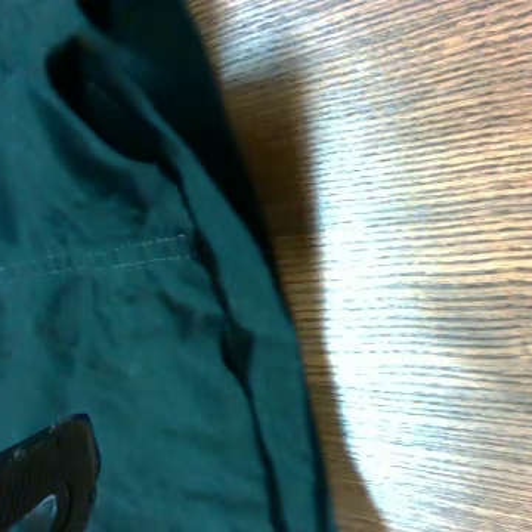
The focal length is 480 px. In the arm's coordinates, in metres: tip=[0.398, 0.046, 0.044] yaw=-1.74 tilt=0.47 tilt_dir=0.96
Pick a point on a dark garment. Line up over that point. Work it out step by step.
Dark garment: at (74, 296)
Spot straight below the gripper: (416, 341)
Gap right in the picture ≈ -0.140 m
Gap up in the picture ≈ -0.002 m
Picture right, in the arm's axes = (cos(yaw), sin(yaw)) = (cos(-1.74), sin(-1.74)) = (-0.168, -0.986)
Picture up, in the arm's axes = (-sin(yaw), cos(yaw)) = (0.986, -0.168)
Move = gap right * picture right + gap up * picture up = -0.140 * (-0.168, -0.986) + (-0.002) * (0.986, -0.168) = (0.022, 0.138) m
Target = tip + move = (0.398, 0.046) + (0.022, 0.138) = (0.420, 0.184) m
Distance to move = sqrt(0.022^2 + 0.138^2) = 0.140 m
Lined up before the move (within 0.02 m)? 0.140 >= 0.02, so no
